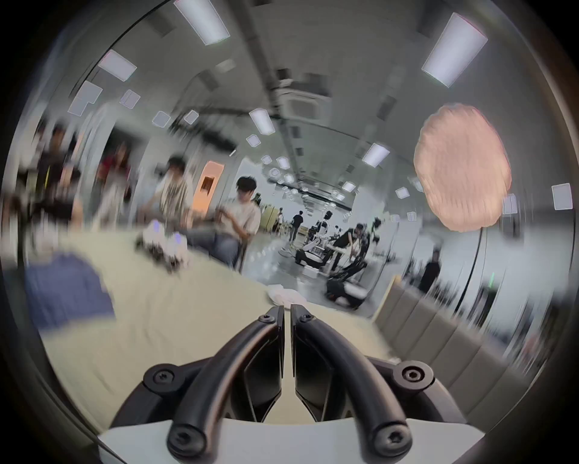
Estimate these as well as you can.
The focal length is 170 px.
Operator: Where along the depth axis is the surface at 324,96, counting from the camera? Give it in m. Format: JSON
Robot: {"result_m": 2.47}
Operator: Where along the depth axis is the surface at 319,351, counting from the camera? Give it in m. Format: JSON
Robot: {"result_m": 0.06}
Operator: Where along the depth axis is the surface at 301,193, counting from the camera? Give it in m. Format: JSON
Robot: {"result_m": 7.30}
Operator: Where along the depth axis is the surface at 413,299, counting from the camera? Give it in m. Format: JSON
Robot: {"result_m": 0.76}
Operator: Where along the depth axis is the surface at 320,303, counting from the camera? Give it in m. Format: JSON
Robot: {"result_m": 2.41}
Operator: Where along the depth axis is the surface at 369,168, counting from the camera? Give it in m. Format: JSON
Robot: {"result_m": 5.80}
